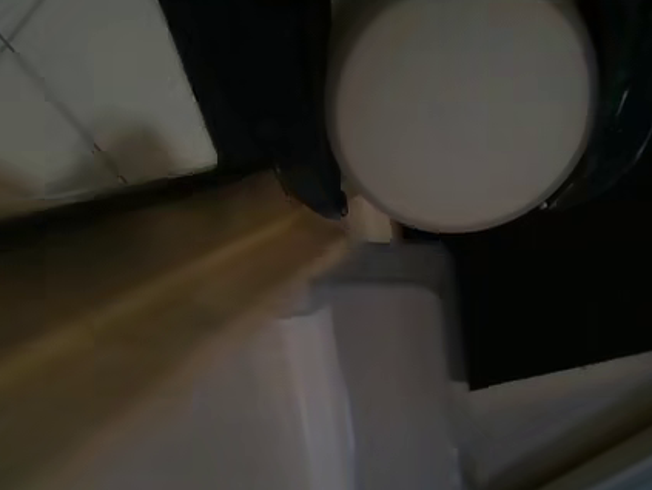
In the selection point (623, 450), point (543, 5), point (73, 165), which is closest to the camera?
point (543, 5)

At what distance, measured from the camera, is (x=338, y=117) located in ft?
0.23

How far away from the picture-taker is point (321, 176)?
82 mm

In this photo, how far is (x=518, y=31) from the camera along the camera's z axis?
64 millimetres

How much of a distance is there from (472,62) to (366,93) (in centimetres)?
1.2

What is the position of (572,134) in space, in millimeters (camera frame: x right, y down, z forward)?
(29, -13, 68)

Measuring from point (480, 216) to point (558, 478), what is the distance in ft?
2.37

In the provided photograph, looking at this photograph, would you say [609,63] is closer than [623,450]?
Yes

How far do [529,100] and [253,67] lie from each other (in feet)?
0.10

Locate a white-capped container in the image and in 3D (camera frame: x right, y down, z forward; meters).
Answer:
(458,82), at (0.015, -0.018, 0.067)

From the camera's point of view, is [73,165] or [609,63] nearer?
[609,63]

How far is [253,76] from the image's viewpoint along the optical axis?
7.2cm

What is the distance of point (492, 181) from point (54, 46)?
89.1 centimetres

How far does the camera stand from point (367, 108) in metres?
0.07

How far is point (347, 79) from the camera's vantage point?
2.71 inches

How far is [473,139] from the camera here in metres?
0.07

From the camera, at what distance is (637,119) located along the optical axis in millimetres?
74

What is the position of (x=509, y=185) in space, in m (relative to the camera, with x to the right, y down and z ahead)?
(0.023, -0.007, 0.073)
